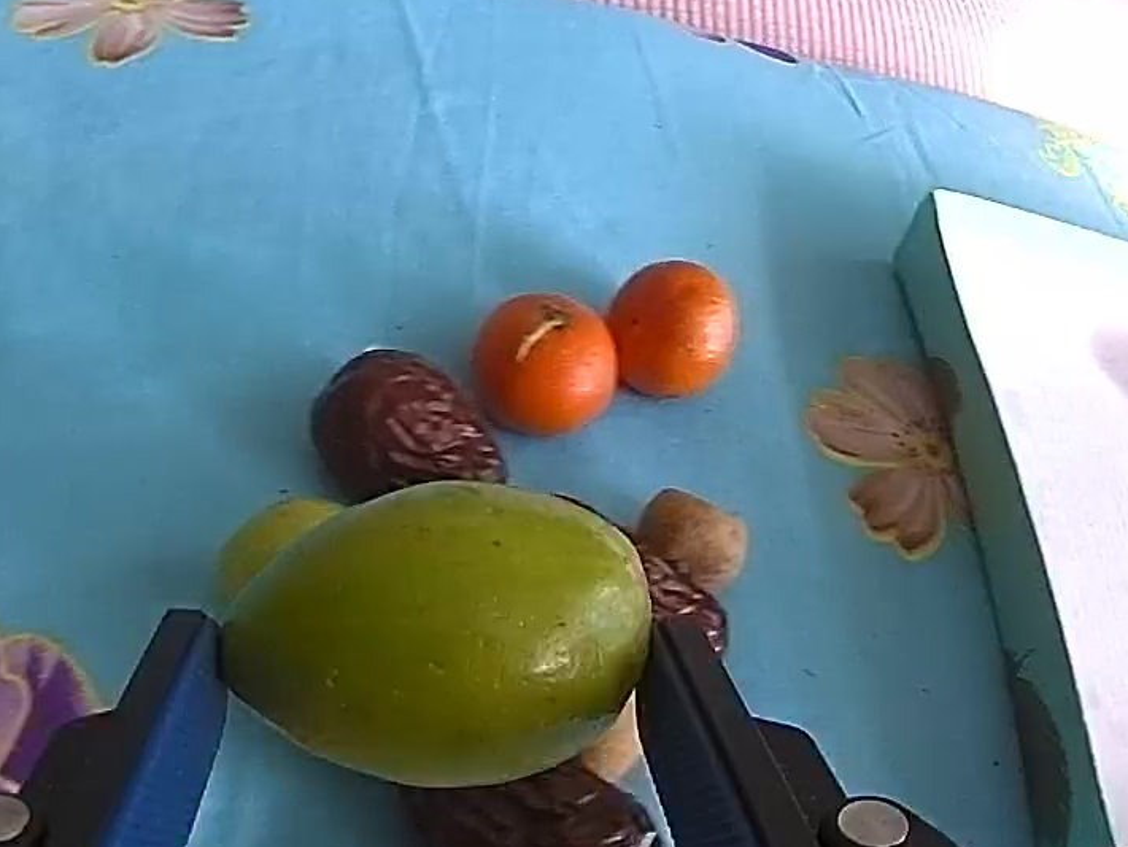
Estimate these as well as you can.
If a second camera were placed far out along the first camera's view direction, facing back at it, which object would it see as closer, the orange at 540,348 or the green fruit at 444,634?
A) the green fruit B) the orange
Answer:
B)
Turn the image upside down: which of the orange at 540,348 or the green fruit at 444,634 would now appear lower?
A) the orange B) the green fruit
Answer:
A)
